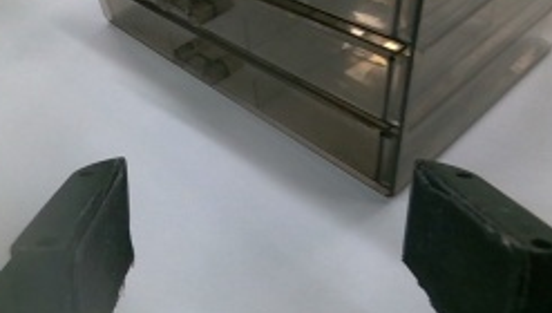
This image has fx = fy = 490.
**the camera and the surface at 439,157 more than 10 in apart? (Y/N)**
N

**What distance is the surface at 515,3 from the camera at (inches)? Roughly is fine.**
7

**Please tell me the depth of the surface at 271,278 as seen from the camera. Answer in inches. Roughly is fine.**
7

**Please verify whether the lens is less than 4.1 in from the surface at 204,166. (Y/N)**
N

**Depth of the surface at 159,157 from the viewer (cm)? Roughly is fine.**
23

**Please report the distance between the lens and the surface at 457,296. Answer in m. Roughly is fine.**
0.09

